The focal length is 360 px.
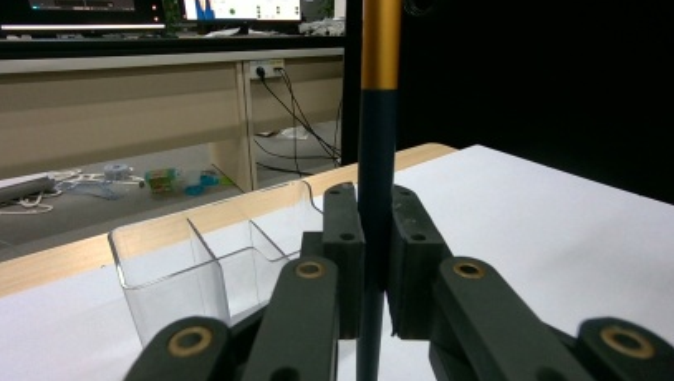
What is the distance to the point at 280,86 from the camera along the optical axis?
1719 mm

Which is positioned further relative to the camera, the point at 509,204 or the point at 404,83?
the point at 404,83

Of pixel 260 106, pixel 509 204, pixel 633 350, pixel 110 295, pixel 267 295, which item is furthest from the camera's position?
pixel 260 106

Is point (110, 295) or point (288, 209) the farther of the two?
point (110, 295)

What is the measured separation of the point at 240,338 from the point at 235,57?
5.241 feet

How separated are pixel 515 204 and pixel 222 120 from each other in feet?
4.772

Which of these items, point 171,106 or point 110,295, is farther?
point 171,106

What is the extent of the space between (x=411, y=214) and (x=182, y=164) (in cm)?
234.7

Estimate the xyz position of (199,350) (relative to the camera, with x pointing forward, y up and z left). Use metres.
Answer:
(0.053, -0.024, 0.020)

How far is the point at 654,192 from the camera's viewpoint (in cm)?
89.8

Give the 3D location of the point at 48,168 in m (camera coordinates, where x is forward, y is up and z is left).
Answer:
(1.381, 0.087, 1.124)

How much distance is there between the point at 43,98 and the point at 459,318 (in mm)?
1668

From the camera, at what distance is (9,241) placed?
1.549 m

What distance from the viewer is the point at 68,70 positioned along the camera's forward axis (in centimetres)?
127.8

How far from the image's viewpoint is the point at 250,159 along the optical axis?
1824 mm

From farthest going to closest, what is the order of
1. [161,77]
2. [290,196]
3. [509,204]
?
[161,77], [509,204], [290,196]

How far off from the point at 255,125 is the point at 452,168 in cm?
135.3

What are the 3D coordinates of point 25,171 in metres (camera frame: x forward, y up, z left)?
(1.348, 0.073, 1.186)

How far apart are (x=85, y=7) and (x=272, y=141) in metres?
1.271

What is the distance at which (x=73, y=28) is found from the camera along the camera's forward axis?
1.518 metres

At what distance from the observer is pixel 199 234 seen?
0.687ft

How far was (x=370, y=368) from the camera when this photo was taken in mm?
116

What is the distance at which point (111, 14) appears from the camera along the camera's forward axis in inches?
61.09
